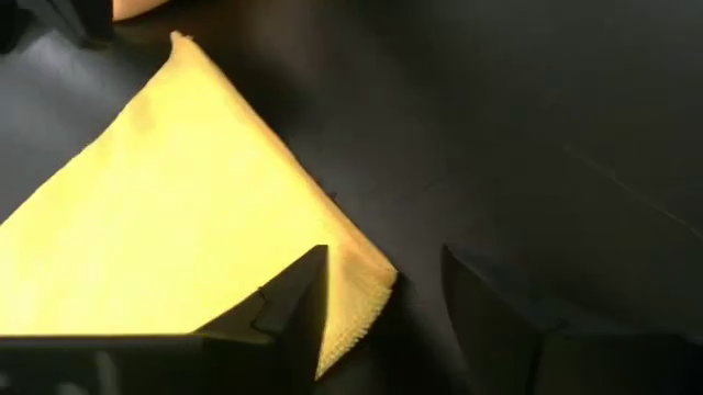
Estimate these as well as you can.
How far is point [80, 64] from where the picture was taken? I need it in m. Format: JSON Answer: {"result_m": 0.25}
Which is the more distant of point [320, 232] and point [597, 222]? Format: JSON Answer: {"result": "point [320, 232]"}
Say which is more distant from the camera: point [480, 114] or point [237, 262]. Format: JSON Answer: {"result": "point [237, 262]"}
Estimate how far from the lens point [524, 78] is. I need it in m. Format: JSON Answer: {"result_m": 0.11}
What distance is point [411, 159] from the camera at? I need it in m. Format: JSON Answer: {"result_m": 0.12}
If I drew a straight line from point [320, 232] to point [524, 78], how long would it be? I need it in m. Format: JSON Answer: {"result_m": 0.08}
